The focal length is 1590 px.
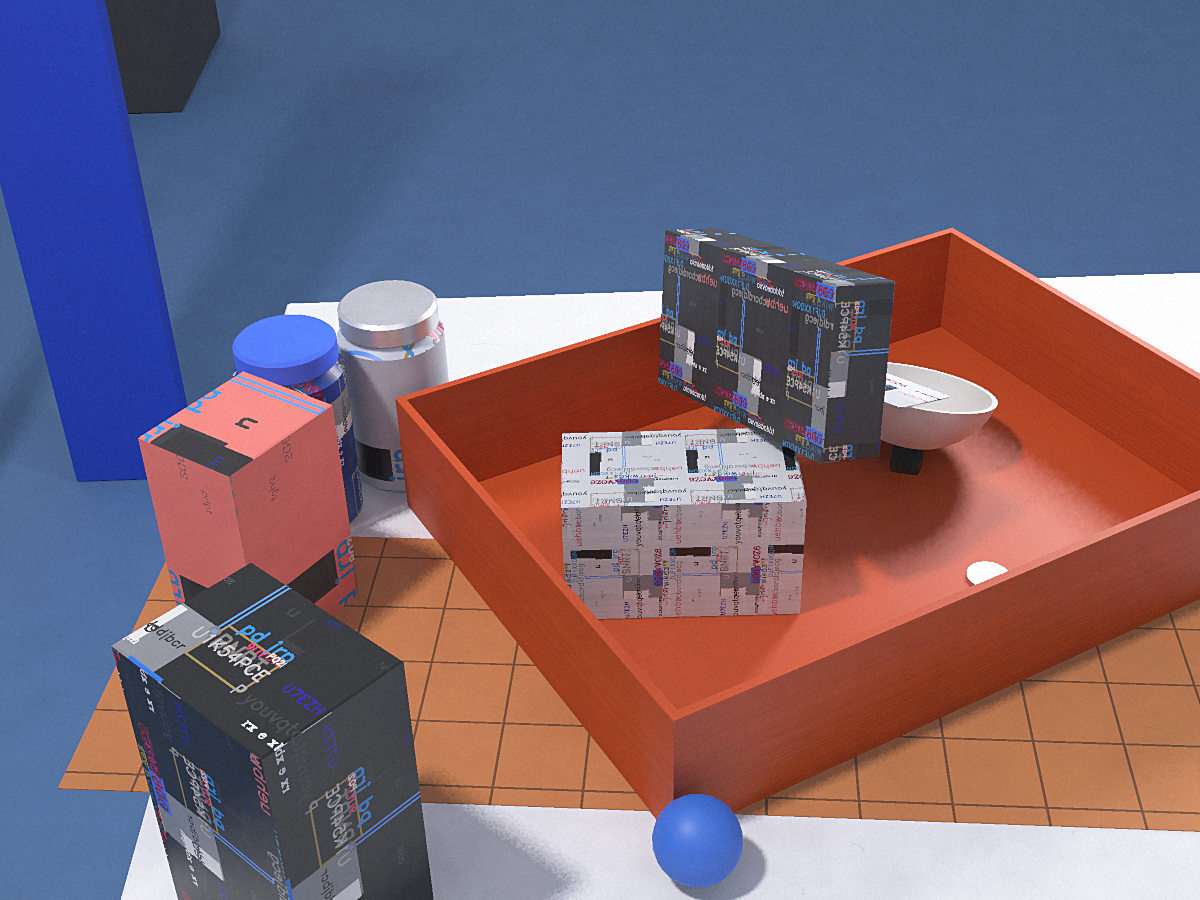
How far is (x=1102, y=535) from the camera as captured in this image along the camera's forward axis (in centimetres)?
78.0

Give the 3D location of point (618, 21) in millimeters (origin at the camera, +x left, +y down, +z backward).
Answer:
(-44, -1016, -3781)

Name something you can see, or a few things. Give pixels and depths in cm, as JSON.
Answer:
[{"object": "jar", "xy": [388, 367], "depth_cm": 89.5}]

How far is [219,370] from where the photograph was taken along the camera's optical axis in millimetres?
2512

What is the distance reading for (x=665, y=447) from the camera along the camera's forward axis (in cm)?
84.6

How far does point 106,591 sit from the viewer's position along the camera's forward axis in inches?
81.28

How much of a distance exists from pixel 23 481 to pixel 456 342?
1.387 m

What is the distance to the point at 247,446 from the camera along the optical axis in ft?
2.538

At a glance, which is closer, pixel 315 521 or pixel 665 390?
pixel 315 521

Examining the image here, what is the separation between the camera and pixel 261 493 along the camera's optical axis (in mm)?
778

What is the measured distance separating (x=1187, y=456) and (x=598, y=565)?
35.7 centimetres

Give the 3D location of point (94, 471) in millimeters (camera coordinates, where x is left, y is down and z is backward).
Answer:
(715, 30, -2256)

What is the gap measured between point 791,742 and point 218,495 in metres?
0.296

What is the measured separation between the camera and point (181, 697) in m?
0.591

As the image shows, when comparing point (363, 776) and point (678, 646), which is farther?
point (678, 646)

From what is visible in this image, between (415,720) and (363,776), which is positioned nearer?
(363,776)

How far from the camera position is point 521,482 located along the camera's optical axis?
95.3cm

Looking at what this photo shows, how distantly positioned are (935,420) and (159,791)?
476 mm
